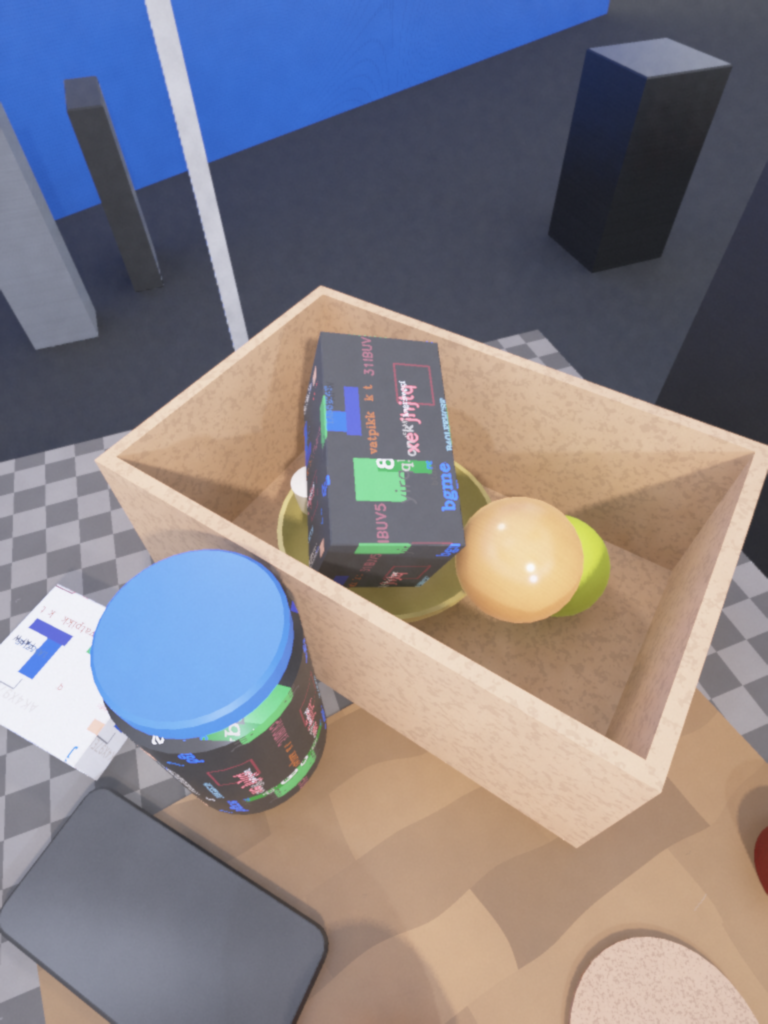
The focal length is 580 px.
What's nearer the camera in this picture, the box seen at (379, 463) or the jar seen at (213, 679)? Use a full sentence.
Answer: Comparing the box seen at (379, 463) with the jar seen at (213, 679), the nearer to the camera is the jar.
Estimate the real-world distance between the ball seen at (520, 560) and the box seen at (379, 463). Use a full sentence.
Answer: The distance of the ball seen at (520, 560) from the box seen at (379, 463) is about 8.5 cm.
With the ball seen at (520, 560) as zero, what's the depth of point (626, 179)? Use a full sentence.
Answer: Taking the ball seen at (520, 560) as the reference, point (626, 179) is farther away by 133.7 cm.
